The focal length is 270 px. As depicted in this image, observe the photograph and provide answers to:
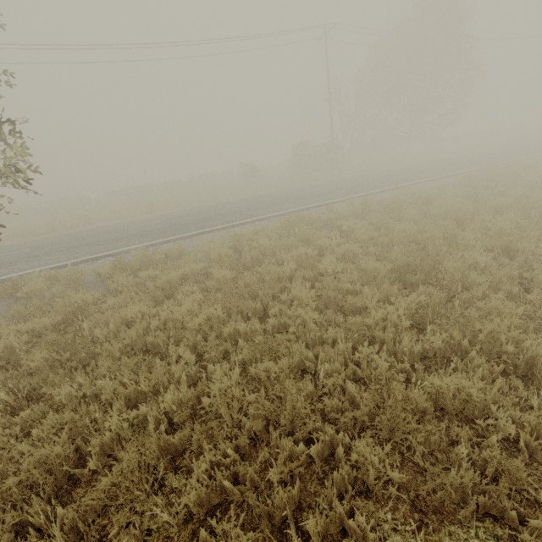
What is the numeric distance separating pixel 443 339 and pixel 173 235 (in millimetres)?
10291

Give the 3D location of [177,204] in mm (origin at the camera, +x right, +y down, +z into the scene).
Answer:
(-6874, -4883, 19906)

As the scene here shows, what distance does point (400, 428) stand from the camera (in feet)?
8.91

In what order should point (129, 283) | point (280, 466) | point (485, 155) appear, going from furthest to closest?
point (485, 155)
point (129, 283)
point (280, 466)

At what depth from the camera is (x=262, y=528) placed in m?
2.30

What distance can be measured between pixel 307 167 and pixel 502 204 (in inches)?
808

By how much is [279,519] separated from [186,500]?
824 millimetres

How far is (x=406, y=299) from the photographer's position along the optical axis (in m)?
4.32

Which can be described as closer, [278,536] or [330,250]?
[278,536]

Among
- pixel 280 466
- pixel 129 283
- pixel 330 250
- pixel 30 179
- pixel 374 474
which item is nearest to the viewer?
pixel 374 474

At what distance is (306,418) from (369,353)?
1.35m

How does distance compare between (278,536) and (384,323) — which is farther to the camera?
(384,323)

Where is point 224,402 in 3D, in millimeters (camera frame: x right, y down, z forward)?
(-548, 1562, 3215)

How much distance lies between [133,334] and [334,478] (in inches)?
143

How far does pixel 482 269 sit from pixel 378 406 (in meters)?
4.22

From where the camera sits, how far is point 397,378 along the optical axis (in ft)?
11.3

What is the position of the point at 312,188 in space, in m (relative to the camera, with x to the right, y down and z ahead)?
(2.70, -5.42, 17.80)

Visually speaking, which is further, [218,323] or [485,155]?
[485,155]

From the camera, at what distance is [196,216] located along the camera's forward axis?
46.1ft

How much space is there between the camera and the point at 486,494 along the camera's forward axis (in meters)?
2.24

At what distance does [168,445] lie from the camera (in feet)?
9.91

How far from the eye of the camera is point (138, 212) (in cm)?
1866

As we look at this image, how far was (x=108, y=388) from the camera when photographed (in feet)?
11.7
